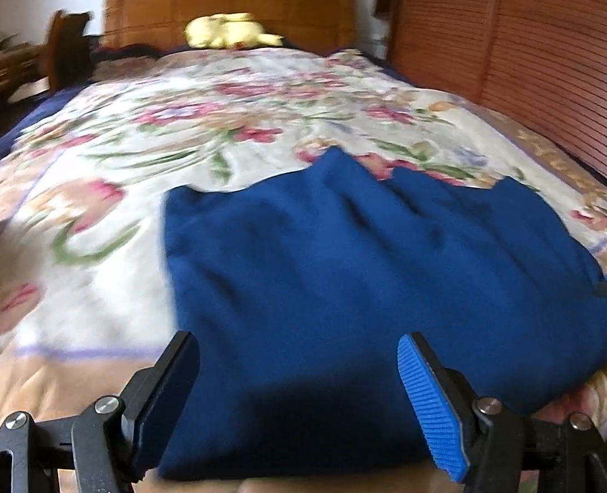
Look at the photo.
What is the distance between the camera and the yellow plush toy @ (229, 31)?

138.9 cm

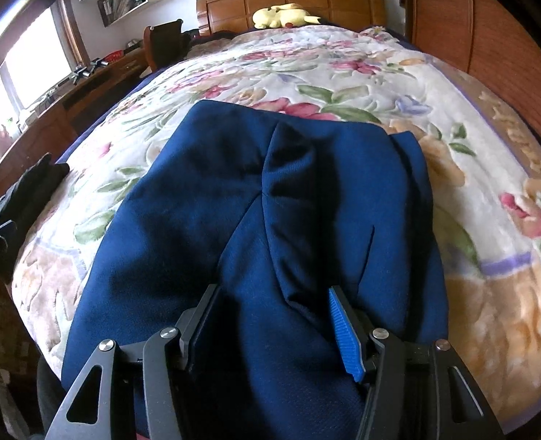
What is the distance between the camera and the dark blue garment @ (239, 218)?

14.7 cm

